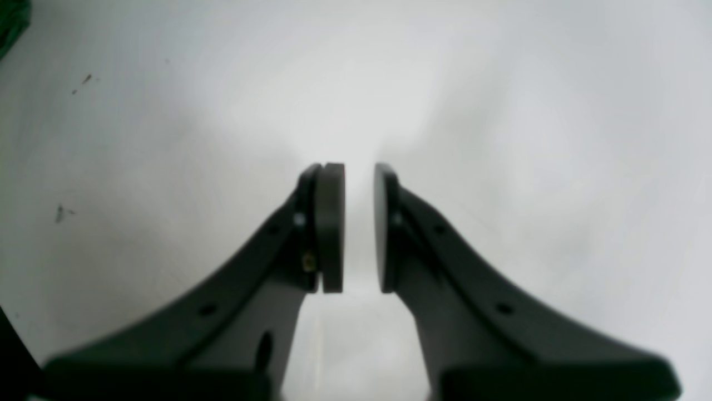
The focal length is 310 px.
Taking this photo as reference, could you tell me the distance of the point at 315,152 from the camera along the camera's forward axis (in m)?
0.228

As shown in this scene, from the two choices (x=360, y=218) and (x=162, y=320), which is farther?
(x=360, y=218)

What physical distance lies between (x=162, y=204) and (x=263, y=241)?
7.84 inches

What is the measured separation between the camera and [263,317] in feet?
0.229

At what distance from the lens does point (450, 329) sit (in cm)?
6.8

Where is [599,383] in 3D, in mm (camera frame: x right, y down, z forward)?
(32, 24, 39)

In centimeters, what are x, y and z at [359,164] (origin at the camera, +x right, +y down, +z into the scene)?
(0.1, -2.7, 22.5)

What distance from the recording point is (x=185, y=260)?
228mm

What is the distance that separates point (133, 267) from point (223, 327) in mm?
232

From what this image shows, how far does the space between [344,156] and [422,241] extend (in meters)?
0.155

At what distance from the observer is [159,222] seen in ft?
0.765

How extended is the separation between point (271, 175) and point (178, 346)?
0.188 metres

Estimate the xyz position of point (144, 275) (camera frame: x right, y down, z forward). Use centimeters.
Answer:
(-16.1, 5.7, 23.0)

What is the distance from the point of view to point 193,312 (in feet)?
0.186

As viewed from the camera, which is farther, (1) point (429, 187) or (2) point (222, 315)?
(1) point (429, 187)

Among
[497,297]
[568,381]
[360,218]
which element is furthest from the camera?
[360,218]

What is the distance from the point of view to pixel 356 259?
218 millimetres

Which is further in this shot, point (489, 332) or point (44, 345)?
point (44, 345)

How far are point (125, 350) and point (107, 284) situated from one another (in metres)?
0.245

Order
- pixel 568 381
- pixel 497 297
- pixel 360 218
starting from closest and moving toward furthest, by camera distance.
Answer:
pixel 568 381 → pixel 497 297 → pixel 360 218

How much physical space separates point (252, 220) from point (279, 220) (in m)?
0.149

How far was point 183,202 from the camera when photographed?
233 mm

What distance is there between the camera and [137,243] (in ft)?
0.766
